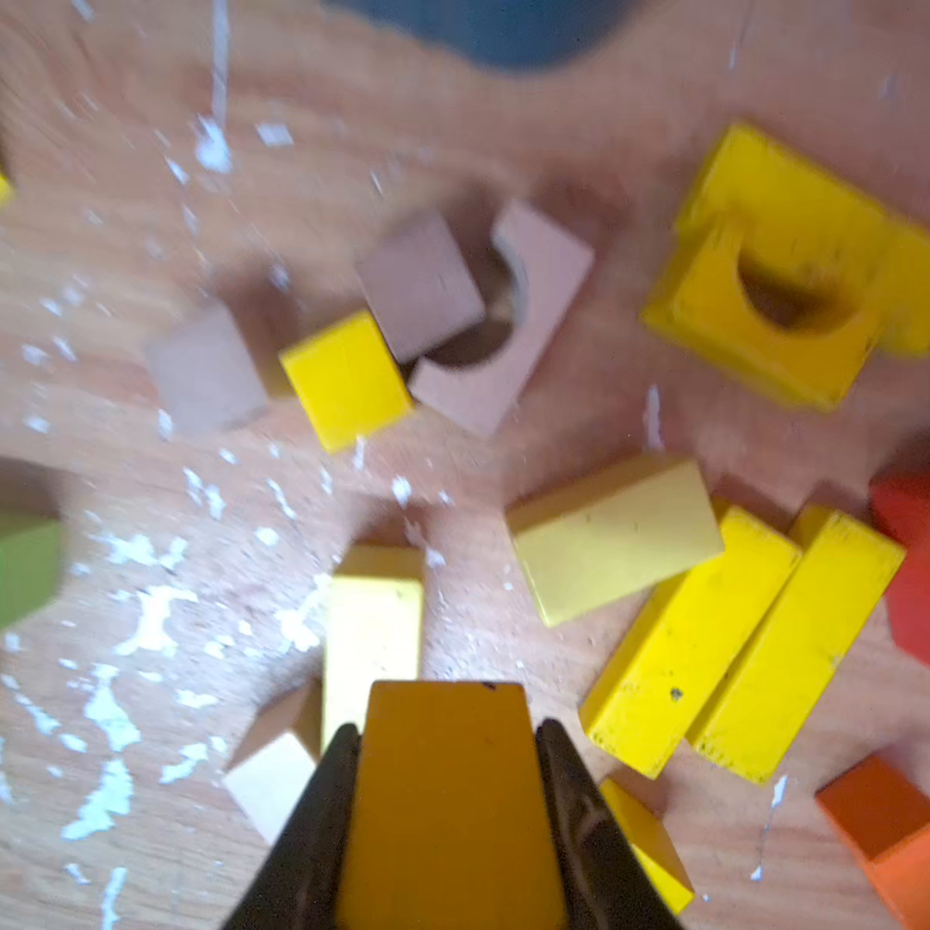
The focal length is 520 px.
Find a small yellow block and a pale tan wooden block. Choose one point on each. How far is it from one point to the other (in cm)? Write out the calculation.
Small yellow block: at (755, 714), depth ~ 18.4 cm
Pale tan wooden block: at (470, 392), depth ~ 15.6 cm
Difference across the image ~ 14.5 cm
Depth difference = 18.4 - 15.6 = 2.8 cm
Straight-line distance = sqrt(difference across the image**2 + depth difference**2) = sqrt(14.5**2 + 2.8**2) = 14.8 cm
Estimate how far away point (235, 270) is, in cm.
18.1
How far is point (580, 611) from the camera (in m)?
0.17
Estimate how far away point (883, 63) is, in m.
0.17
